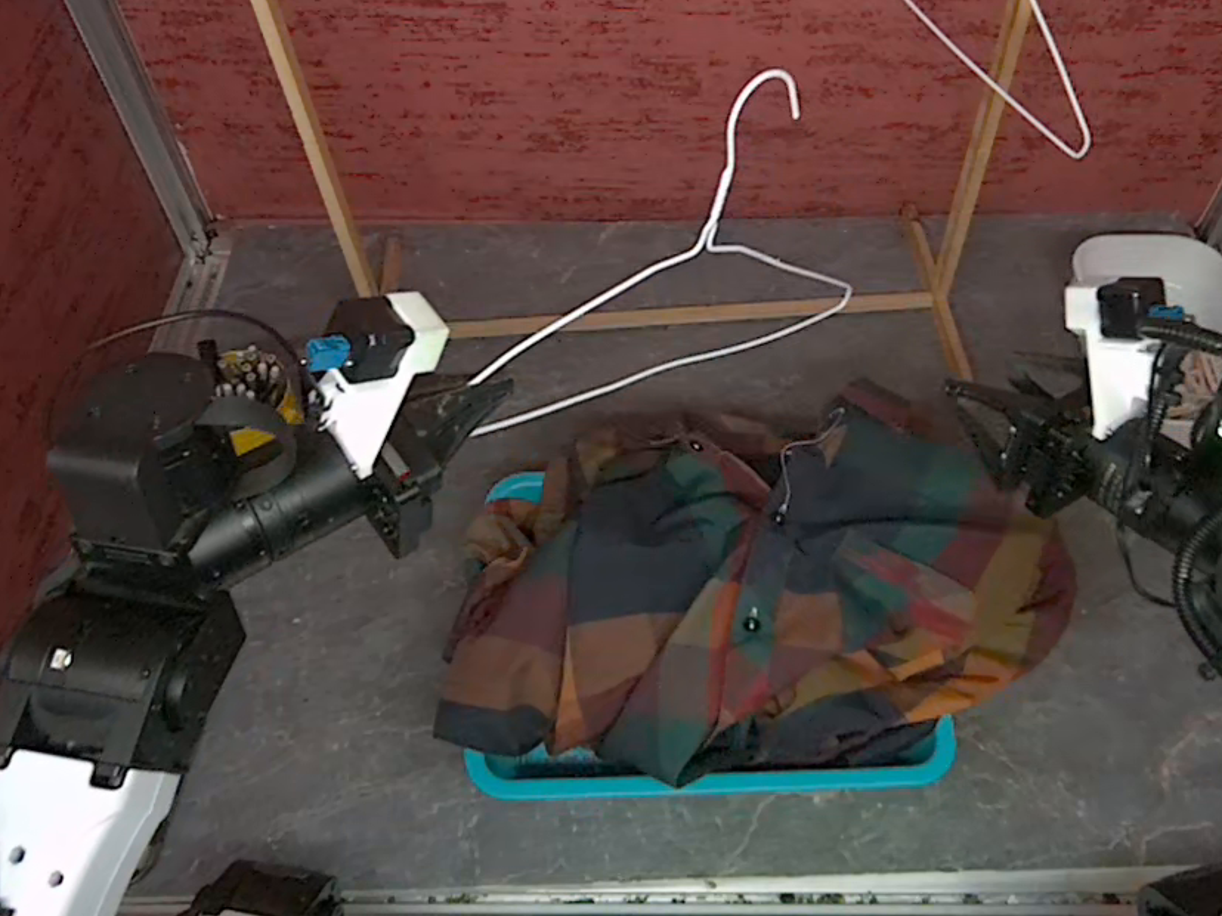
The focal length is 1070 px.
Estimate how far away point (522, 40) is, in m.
1.06
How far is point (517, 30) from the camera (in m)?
1.05
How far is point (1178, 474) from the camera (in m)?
0.60
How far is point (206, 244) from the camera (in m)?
1.24
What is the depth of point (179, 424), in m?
0.45
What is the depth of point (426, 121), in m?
1.15
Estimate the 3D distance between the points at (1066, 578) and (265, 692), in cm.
65.3
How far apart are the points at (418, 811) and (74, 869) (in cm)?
45.5
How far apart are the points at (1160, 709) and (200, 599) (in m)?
0.77
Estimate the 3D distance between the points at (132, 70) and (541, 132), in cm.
41.5
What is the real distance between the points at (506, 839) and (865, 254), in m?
0.71
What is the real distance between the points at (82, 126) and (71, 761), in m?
0.78
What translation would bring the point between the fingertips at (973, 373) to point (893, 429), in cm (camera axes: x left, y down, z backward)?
3.8, 4.4, -7.1
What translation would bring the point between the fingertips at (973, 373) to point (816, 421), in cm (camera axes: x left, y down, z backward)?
9.2, 4.1, -9.7
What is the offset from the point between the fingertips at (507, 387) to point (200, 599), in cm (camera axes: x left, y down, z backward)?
11.9, 8.8, 13.3
